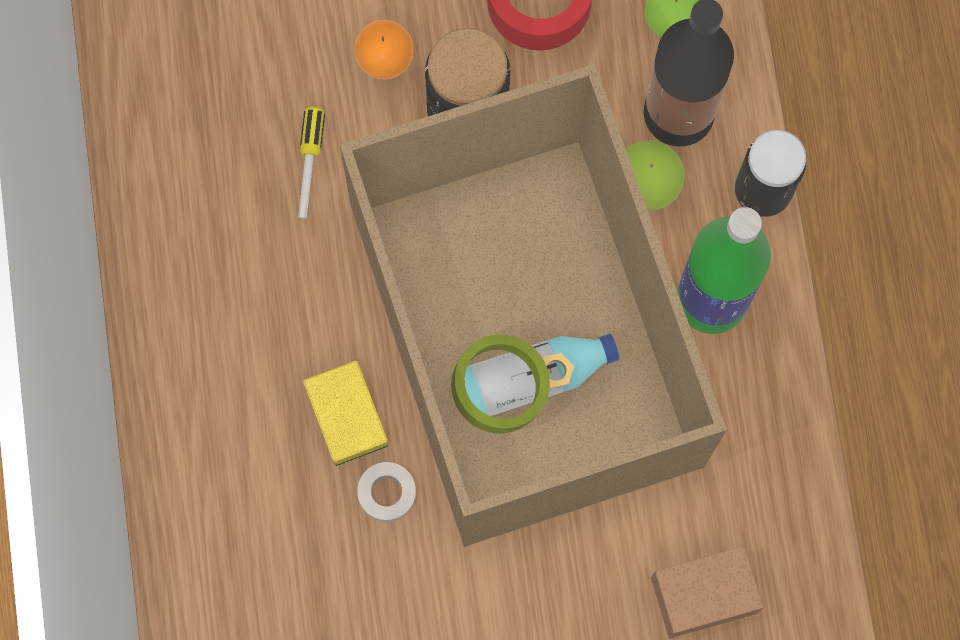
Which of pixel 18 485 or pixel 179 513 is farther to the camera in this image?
pixel 179 513

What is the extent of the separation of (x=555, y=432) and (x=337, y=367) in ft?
0.768

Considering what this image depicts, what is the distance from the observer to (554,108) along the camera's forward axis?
234.7cm

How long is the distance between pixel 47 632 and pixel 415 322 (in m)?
0.719

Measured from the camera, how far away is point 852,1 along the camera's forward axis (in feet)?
11.092

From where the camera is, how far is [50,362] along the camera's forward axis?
6.660ft

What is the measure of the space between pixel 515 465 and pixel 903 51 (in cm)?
122.9

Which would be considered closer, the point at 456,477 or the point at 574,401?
the point at 456,477

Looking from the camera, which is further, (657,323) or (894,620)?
(894,620)

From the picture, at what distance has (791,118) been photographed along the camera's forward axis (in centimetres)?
334.1

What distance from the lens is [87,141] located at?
98.13 inches

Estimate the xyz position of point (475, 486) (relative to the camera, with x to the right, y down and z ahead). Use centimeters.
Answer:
(-0.5, 17.1, 240.9)

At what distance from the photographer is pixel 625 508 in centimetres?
240.8

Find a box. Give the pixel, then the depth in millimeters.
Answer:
[706,592], 2329 millimeters

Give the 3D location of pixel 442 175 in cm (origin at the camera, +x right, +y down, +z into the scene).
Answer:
(-3.9, -15.0, 244.6)

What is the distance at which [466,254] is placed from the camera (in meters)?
2.464

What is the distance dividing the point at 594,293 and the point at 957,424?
3.186ft

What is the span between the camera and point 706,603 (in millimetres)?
2326
